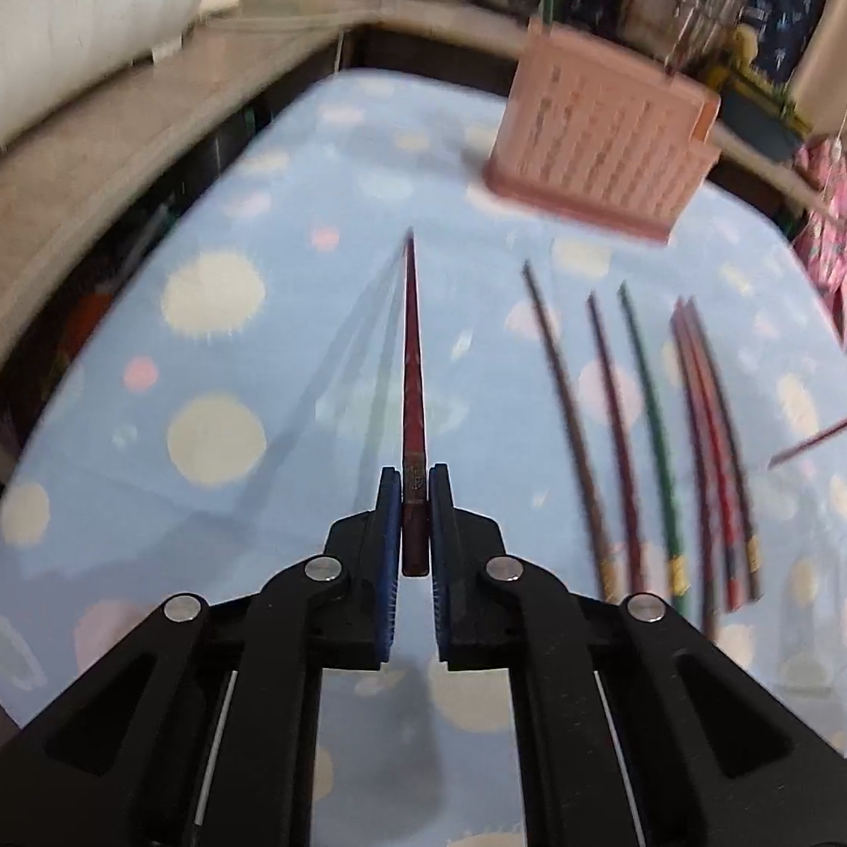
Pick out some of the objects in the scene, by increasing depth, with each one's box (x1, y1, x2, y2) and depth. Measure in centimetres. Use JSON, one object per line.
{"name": "green chopstick", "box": [619, 284, 690, 617], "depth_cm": 19.0}
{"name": "brown chopstick", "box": [523, 261, 619, 602], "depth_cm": 20.0}
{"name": "pink plastic basket", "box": [485, 23, 720, 241], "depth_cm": 29.9}

